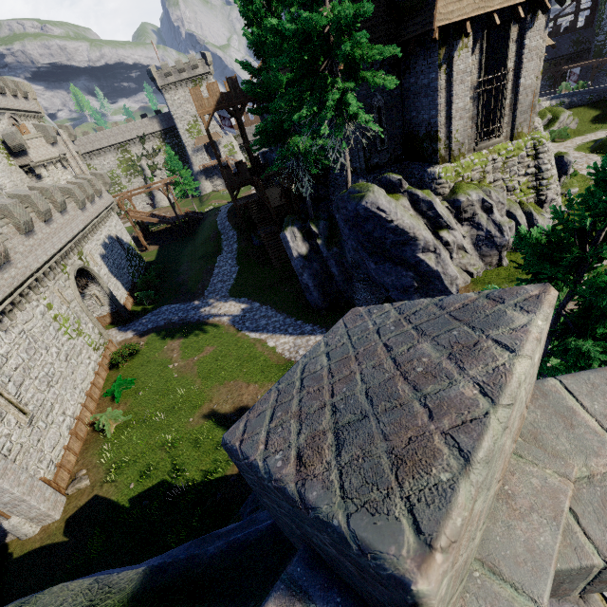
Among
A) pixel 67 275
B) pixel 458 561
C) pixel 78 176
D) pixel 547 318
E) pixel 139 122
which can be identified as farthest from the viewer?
pixel 139 122

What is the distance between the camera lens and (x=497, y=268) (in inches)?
637

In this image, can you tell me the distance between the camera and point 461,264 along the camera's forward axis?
1592 centimetres

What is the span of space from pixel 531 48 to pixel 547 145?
473 cm

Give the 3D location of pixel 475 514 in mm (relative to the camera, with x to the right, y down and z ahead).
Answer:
(546, 669, 962)

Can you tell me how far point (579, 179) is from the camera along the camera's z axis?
69.3 feet

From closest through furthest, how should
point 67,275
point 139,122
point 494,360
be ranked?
point 494,360 < point 67,275 < point 139,122

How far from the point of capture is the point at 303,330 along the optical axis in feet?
68.5

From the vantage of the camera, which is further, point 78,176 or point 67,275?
point 78,176

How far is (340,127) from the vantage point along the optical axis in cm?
1213

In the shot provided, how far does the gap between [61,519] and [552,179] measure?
30309 millimetres

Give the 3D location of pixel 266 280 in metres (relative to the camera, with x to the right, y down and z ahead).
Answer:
(-3.46, -2.14, 28.00)

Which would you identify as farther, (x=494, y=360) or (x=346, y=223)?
(x=346, y=223)

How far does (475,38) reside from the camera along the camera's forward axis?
13539 mm

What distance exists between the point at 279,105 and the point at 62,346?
62.6ft

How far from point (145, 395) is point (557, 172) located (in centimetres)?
2834

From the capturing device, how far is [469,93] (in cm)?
1441

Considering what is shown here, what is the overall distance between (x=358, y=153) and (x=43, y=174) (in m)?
39.4

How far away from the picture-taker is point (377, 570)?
78cm

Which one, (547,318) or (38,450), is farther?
(38,450)

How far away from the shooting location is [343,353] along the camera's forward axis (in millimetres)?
1815

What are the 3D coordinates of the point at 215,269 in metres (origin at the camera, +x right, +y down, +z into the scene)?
(-9.16, -3.51, 31.67)

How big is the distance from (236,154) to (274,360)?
59.7 meters
